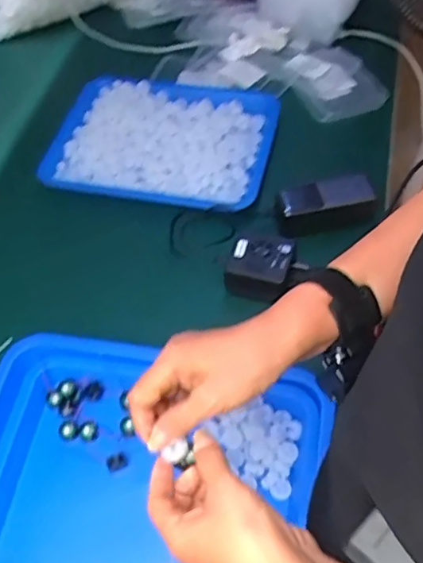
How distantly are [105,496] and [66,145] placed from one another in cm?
52.0

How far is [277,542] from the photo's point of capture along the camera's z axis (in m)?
0.317

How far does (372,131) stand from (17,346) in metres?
0.627

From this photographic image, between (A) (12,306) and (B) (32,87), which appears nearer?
(A) (12,306)

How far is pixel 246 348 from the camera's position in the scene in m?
0.406

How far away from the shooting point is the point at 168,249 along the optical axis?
0.803 metres

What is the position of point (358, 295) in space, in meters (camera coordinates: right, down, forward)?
(0.106, 0.011, 0.419)

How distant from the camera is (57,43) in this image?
1.049 metres

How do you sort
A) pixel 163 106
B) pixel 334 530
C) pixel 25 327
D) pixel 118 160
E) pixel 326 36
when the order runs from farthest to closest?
1. pixel 326 36
2. pixel 163 106
3. pixel 118 160
4. pixel 25 327
5. pixel 334 530

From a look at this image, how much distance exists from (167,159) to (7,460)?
0.472m

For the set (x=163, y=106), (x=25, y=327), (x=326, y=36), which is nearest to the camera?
(x=25, y=327)

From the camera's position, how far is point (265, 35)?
1017mm

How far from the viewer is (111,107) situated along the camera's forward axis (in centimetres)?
92.5

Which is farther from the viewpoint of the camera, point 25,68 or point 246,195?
point 25,68

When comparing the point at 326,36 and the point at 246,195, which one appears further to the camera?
the point at 326,36

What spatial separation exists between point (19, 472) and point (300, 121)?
0.661 meters

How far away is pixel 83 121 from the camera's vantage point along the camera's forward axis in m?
0.911

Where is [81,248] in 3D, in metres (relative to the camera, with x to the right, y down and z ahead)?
(-0.181, -0.046, 0.802)

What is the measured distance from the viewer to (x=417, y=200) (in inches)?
17.32

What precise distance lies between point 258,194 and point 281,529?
1.887 feet

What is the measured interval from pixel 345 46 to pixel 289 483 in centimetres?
80.3

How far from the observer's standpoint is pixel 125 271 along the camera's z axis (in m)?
0.785

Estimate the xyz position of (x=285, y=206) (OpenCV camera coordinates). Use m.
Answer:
(0.102, -0.103, 0.816)
